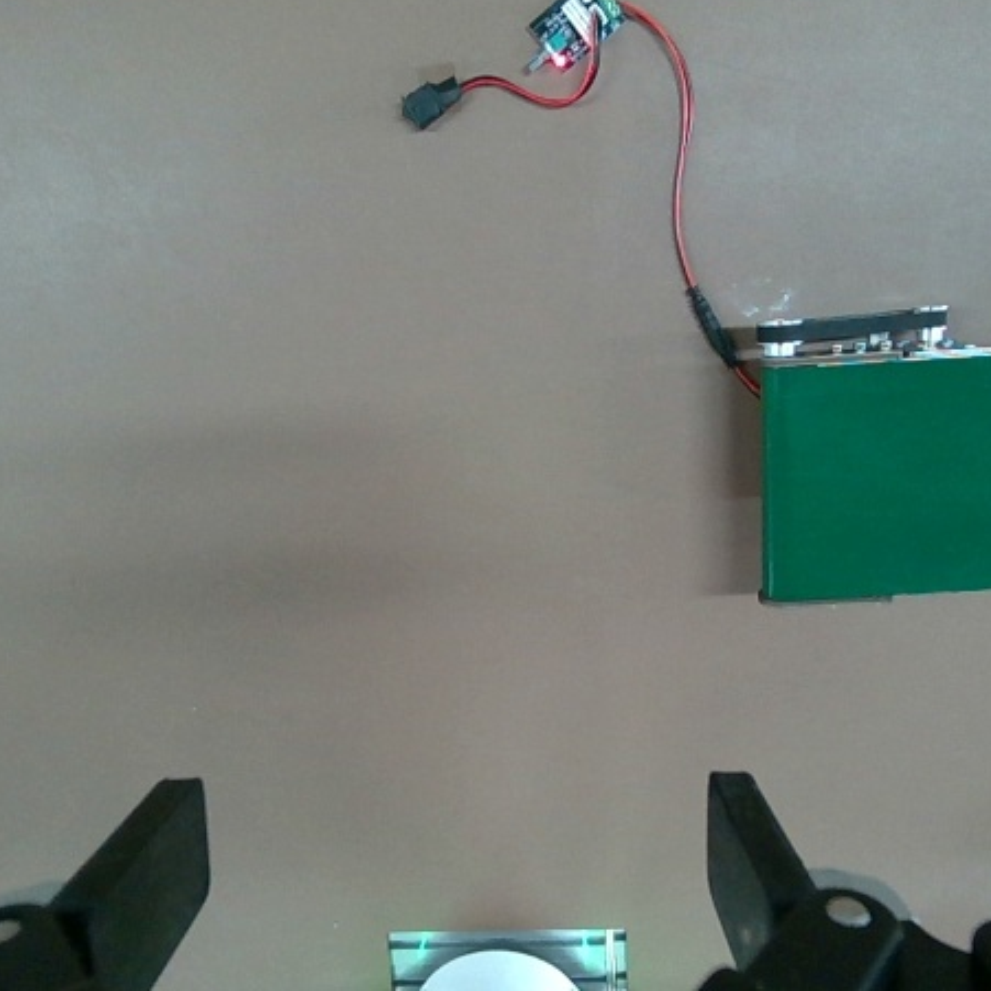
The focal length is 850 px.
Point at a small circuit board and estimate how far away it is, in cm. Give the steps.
Pixel: (565, 29)
Endpoints: (549, 8), (588, 54)
Size in the image = sqrt((588 - 549)**2 + (54 - 8)**2) = 60 px
Physical size ~ 3.5 cm
Depth = focal length * physical size / size in the image = 850 * 3.5 / 60 = 49.6 cm
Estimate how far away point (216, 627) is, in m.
0.634
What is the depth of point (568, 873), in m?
0.677
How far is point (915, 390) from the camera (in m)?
0.503
